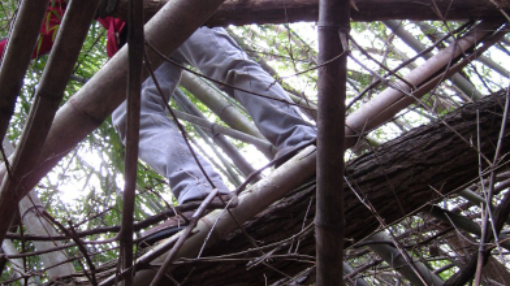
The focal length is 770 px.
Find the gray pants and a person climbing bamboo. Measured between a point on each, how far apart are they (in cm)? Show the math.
Gray pants: pixel (237, 85), depth ≈ 297.3 cm
Person climbing bamboo: pixel (167, 74), depth ≈ 316.4 cm
Offset across the image ≈ 28.8 cm
Depth offset = 316.4 - 297.3 = 19.1 cm
Distance = √(offset across the image² + depth offset²) = √(28.8² + 19.1²) = 34.6 cm
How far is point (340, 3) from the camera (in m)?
1.583
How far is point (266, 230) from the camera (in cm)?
262.4
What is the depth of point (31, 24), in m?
1.815
